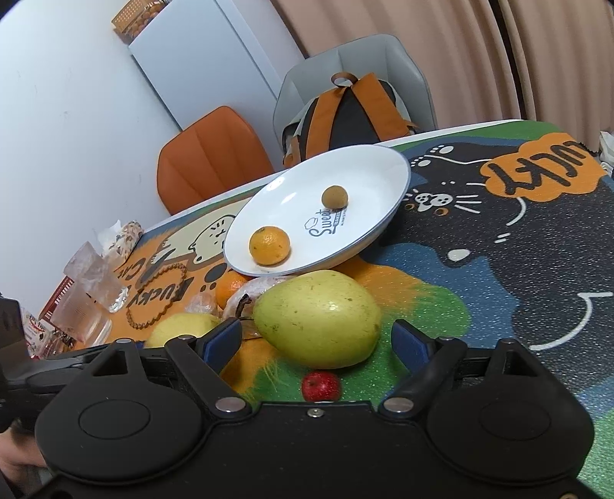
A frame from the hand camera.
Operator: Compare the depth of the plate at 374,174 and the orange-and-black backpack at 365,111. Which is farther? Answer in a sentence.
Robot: Checking the plate at 374,174 against the orange-and-black backpack at 365,111, the farther from the camera turns out to be the orange-and-black backpack.
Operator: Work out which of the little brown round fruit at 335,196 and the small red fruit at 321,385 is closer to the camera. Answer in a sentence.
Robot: Depth-wise, of the little brown round fruit at 335,196 and the small red fruit at 321,385, the nearer is the small red fruit.
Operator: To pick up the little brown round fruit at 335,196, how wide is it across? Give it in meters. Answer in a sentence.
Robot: To grasp the little brown round fruit at 335,196, the gripper must open about 0.028 meters.
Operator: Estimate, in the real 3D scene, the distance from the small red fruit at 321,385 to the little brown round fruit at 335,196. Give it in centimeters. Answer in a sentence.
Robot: Between the small red fruit at 321,385 and the little brown round fruit at 335,196, the distance is 19.6 centimeters.
